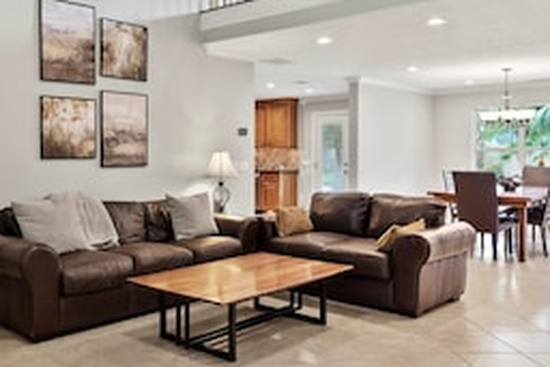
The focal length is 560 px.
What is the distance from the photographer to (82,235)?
430 cm

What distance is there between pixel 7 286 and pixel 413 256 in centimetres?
300

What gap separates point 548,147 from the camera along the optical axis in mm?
9768

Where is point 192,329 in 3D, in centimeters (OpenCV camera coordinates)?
(-63, 104, 407)

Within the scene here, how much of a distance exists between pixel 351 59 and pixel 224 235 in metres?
2.94

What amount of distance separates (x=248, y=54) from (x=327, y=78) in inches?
93.4

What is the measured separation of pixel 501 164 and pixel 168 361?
8.36 meters

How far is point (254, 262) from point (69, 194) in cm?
161

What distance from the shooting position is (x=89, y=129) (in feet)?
16.3

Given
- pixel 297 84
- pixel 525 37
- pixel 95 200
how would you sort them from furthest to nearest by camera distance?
pixel 297 84, pixel 525 37, pixel 95 200

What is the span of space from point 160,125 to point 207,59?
1071 mm

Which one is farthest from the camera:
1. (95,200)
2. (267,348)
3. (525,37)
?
(525,37)

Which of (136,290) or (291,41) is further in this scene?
(291,41)

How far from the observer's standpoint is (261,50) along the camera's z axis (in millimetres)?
6292

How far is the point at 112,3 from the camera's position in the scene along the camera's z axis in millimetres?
5111

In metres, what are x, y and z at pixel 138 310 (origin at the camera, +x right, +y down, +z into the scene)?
(-1.08, 0.96, 4.25)

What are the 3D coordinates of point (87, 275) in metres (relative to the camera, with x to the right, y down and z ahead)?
(-1.34, 0.64, 3.81)

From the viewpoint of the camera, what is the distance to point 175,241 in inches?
200

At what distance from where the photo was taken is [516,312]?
4.77 metres

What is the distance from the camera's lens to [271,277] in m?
3.81

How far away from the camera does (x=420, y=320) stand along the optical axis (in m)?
4.43

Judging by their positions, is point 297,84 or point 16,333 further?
point 297,84

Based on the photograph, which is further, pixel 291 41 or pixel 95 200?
pixel 291 41
